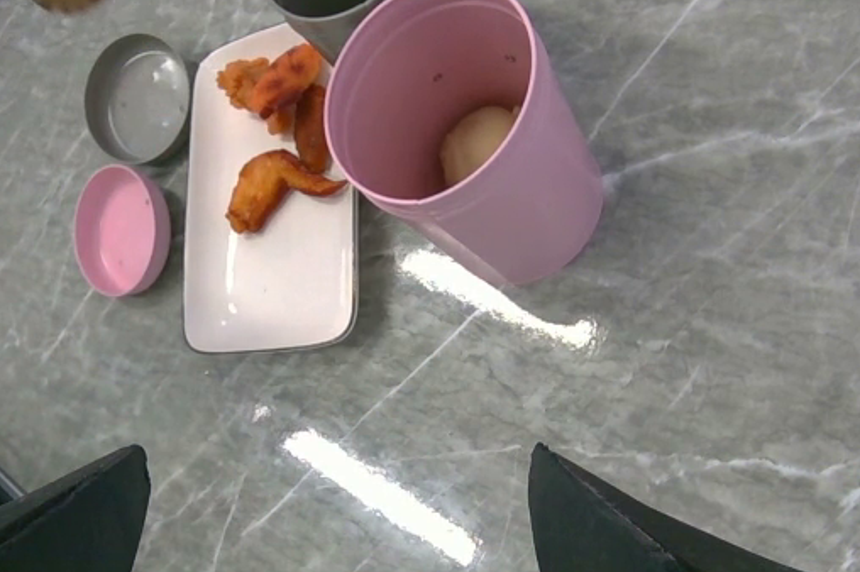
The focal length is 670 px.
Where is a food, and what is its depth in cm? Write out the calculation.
Location: (474, 139)
Endpoints: (443, 170), (505, 108)
Apparent size = √((505 − 443)² + (170 − 108)²) = 88 px
Actual size ≈ 5.2 cm
Distance = focal length × actual size / apparent size = 670 × 5.2 / 88 = 39.6 cm
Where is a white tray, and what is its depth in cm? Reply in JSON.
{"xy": [275, 290], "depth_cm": 50.7}
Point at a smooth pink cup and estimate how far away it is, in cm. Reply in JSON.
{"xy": [452, 46], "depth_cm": 34.7}
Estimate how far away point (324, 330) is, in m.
0.47
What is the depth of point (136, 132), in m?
0.60
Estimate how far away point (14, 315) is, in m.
0.68
